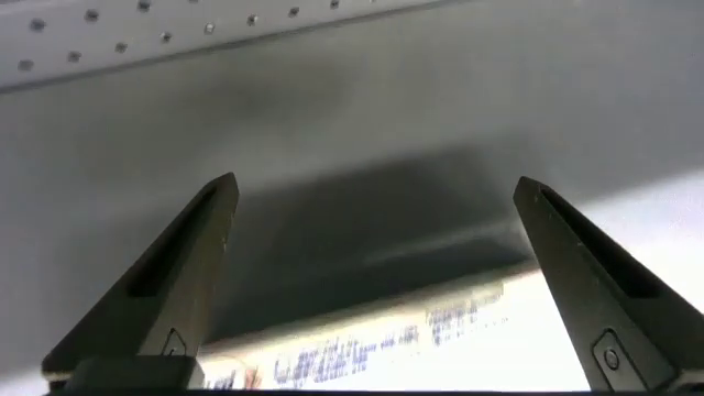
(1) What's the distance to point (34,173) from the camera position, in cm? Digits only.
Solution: 20.3
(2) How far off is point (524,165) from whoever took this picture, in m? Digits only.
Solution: 0.211
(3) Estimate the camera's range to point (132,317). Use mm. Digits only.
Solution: 73
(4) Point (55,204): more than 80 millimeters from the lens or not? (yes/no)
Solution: yes
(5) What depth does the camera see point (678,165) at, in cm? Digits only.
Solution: 21.4
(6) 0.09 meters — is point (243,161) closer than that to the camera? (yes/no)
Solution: no
